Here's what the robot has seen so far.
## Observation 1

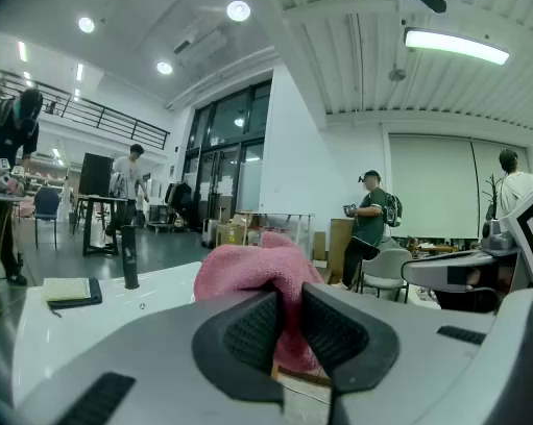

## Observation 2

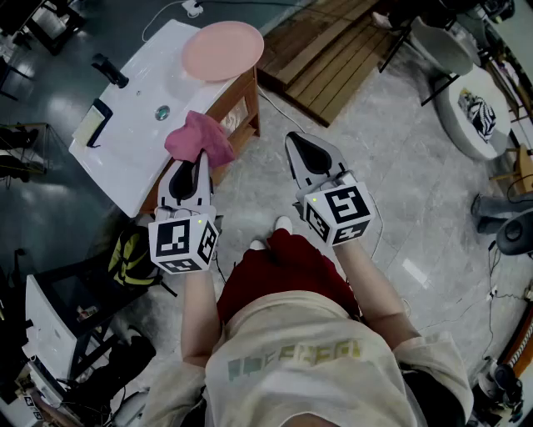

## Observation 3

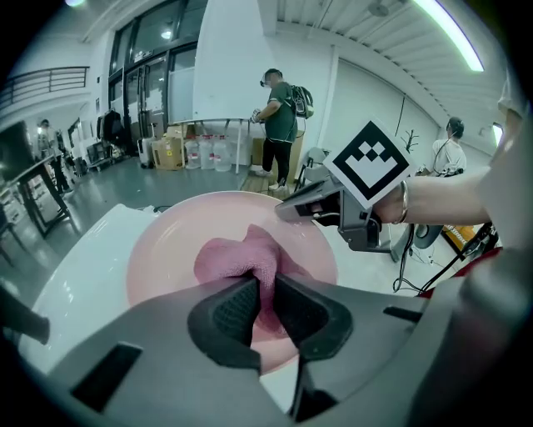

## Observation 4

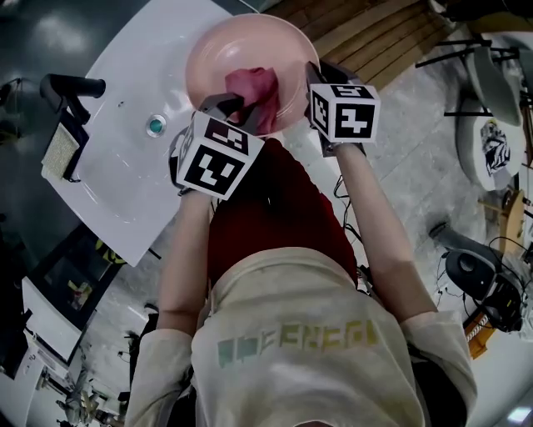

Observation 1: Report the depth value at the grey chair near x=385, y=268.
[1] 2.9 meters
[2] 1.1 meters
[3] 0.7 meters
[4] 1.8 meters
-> 2
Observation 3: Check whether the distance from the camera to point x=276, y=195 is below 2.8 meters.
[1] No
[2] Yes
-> 2
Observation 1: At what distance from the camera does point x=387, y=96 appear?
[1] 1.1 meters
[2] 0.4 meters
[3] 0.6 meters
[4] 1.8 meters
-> 4
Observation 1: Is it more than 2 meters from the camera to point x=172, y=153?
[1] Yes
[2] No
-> 1
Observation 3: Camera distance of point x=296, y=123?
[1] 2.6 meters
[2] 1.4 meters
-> 2
